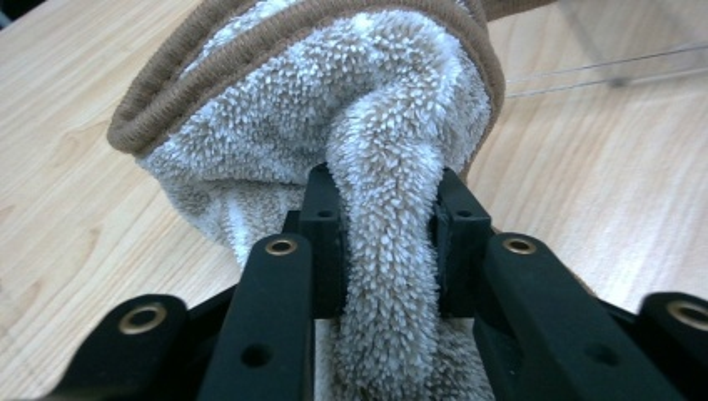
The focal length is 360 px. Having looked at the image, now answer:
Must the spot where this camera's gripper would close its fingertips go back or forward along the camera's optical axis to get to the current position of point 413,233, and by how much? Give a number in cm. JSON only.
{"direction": "back", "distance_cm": 2.2}

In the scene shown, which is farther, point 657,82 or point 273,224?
point 657,82

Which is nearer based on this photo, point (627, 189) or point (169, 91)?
point (169, 91)

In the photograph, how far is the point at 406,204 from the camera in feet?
0.285

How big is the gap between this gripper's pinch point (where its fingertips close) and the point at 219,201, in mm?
51

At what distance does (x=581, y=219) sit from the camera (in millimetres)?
145

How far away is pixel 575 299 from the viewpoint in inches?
2.40

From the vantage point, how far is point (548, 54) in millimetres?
191

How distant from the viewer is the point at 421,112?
9.2cm

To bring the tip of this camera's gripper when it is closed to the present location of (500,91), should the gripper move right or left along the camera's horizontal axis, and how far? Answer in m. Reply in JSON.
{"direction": "right", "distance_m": 0.039}

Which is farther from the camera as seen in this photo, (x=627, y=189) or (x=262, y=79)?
(x=627, y=189)

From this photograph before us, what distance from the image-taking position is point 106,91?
234mm

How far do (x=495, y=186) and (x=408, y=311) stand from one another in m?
0.096

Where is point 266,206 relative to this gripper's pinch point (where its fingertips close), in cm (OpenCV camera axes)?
(-3.4, 0.7, 1.5)

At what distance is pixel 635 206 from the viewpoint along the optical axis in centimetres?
14.4

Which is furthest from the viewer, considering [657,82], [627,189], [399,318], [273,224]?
[657,82]

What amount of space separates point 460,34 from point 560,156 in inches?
3.70

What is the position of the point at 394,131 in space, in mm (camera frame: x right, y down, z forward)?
(10, -17, 91)

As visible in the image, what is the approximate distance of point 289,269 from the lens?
69mm

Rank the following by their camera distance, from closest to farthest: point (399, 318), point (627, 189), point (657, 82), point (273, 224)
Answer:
point (399, 318)
point (273, 224)
point (627, 189)
point (657, 82)

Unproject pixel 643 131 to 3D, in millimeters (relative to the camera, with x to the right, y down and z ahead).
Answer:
(129, -31, 160)

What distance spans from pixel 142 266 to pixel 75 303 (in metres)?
0.032

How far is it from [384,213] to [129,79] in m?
0.231

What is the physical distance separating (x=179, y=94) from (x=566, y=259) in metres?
0.144

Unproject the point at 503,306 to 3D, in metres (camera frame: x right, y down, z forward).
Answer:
(0.028, 0.020, 0.067)

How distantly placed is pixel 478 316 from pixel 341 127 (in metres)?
0.056

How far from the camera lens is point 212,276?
6.19 inches
